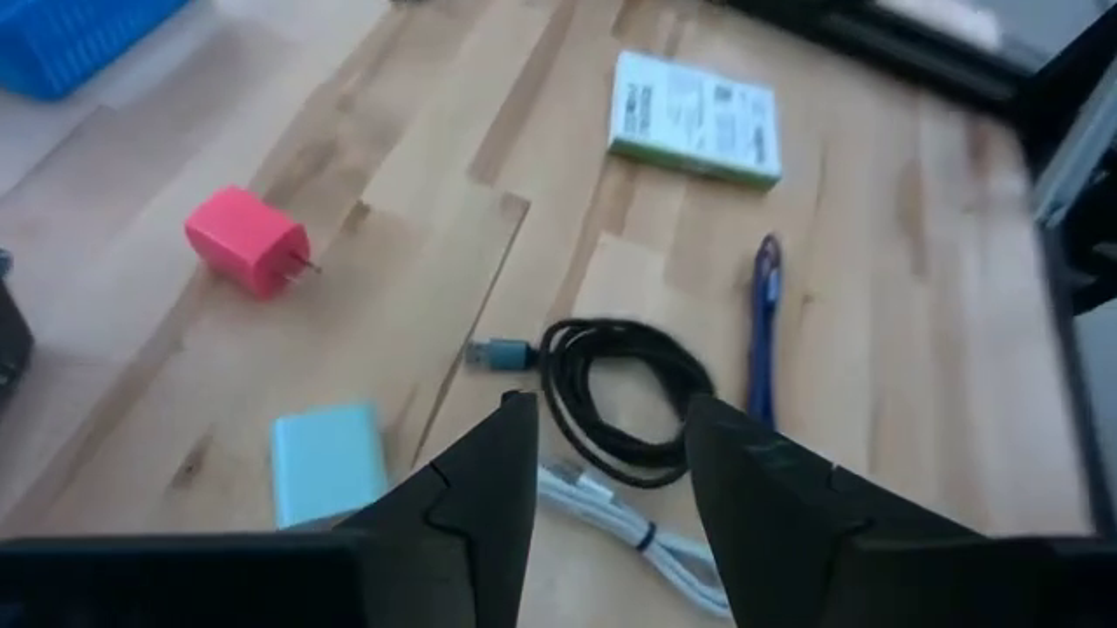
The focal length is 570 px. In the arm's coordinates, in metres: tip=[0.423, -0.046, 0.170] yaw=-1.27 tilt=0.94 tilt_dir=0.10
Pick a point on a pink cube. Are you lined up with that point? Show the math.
Pink cube: at (248, 243)
Spot straight below the gripper: (490, 557)
Error right in the image ≈ -0.120 m
Error up in the image ≈ 0.118 m
Image right, in the arm's axes = (cos(yaw), sin(yaw)) = (cos(-1.27), sin(-1.27)) = (0.296, -0.955)
Image up, in the arm's axes = (-sin(yaw), cos(yaw)) = (0.955, 0.296)
Move = error right × image right + error up × image up = -0.120 × (0.296, -0.955) + 0.118 × (0.955, 0.296) = (0.077, 0.150) m
Goal = tip + move = (0.423, -0.046) + (0.077, 0.150) = (0.500, 0.104) m
Distance to move = √(0.077² + 0.150²) = 0.169 m
Lined up (within 0.02 m)? 0.169 ≥ 0.02, so no
